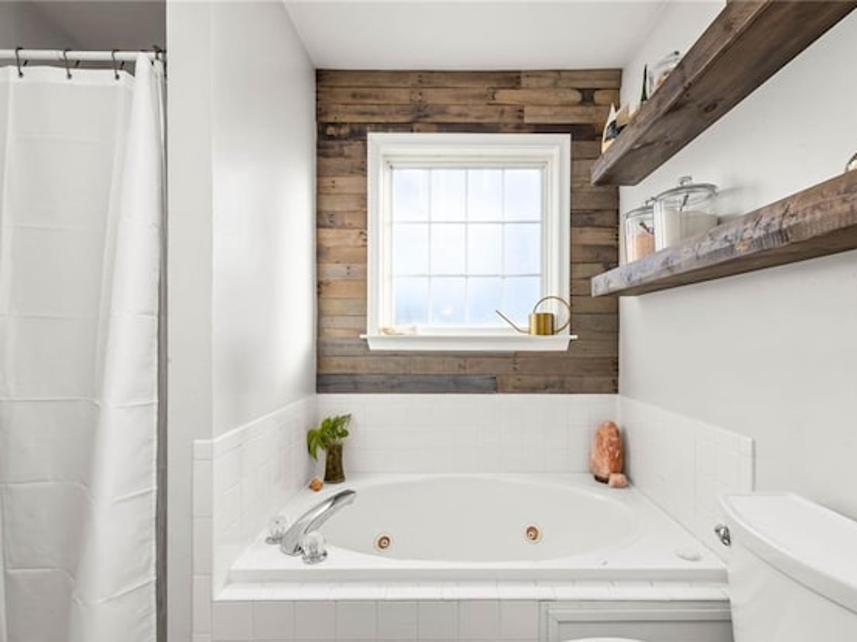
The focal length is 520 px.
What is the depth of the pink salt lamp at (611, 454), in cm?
230.5
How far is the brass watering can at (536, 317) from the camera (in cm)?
239.6
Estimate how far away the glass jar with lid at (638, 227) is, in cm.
166.5
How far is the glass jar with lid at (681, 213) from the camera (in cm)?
145.4
